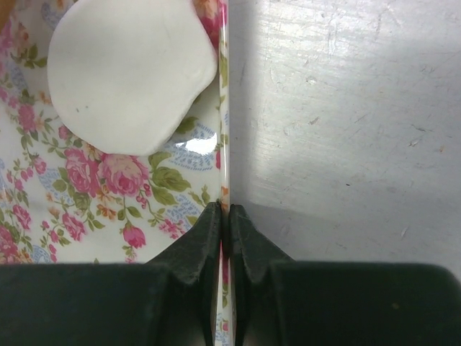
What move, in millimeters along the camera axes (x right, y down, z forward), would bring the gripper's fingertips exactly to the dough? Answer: -41, -69, -9
